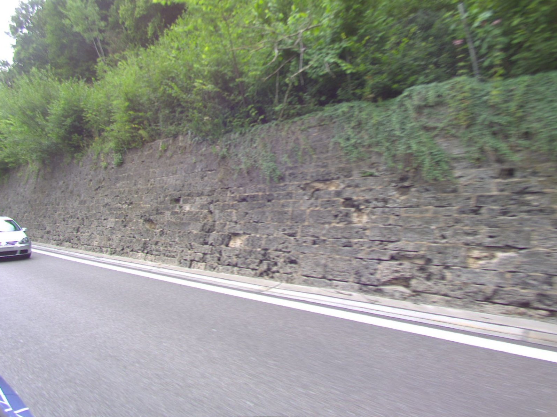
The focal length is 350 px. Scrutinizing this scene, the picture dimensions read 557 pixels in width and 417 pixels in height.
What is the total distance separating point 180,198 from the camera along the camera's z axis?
990 centimetres

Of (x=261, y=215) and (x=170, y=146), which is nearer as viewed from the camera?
(x=261, y=215)

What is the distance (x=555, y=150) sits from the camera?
182 inches

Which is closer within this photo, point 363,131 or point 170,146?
point 363,131

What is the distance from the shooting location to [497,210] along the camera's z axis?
4.94 metres

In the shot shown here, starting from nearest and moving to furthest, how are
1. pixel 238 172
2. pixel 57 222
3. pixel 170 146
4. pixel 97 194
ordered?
1. pixel 238 172
2. pixel 170 146
3. pixel 97 194
4. pixel 57 222

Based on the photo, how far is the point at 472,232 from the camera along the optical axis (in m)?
5.12

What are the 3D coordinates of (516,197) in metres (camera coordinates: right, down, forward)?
(3.26, -0.15, 4.85)

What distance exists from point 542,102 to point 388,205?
2469 mm

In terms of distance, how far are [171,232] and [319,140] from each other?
5093 millimetres

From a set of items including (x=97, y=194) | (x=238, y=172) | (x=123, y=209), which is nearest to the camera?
(x=238, y=172)

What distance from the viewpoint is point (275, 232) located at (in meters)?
7.33

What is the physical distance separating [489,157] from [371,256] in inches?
89.8

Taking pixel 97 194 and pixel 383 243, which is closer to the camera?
pixel 383 243

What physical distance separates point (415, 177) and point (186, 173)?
21.6ft

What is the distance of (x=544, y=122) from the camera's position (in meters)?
4.75

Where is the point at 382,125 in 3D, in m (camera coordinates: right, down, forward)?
(1.88, -1.47, 6.34)

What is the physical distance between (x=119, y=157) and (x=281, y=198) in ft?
27.9

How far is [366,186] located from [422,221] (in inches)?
46.6

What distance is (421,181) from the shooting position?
575cm

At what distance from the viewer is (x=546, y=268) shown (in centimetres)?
444

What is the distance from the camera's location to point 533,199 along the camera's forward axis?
15.5ft

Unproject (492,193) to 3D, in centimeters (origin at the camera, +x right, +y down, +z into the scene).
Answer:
(304, -21, 503)
